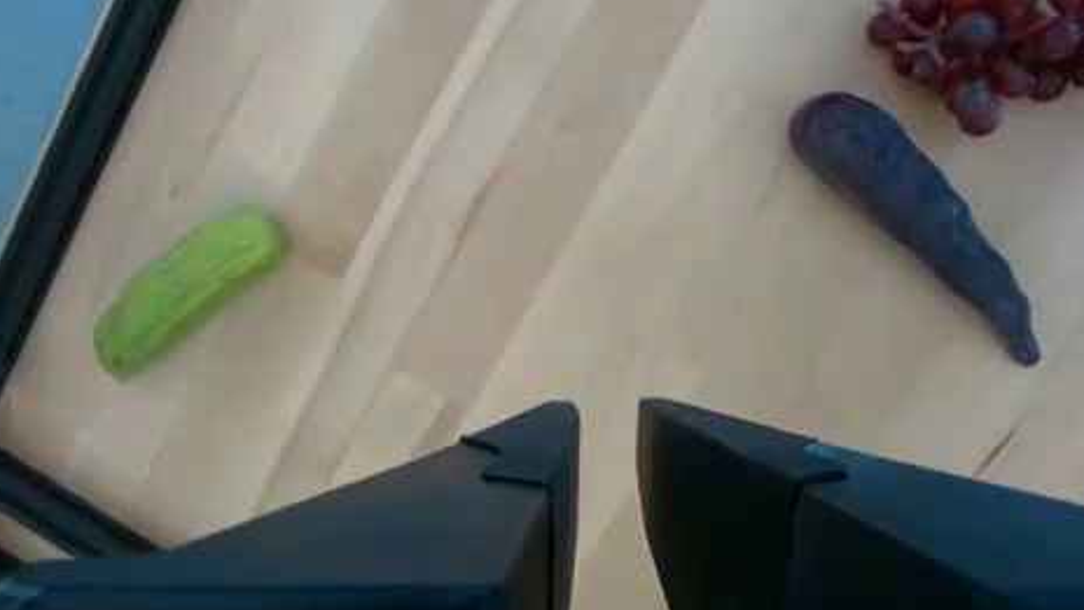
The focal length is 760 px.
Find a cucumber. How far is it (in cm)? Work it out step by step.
Pixel: (230, 251)
Edge pixels: (96, 355), (272, 219)
Span in the image = √((272 − 96)² + (355 − 219)²) = 222 px
Physical span ≈ 11.3 cm
Distance = focal length × physical span ÷ span in the image = 760 × 11.3 ÷ 222 = 38.7 cm
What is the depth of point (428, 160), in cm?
39.0
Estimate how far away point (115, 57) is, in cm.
38.9
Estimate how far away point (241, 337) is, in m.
0.407
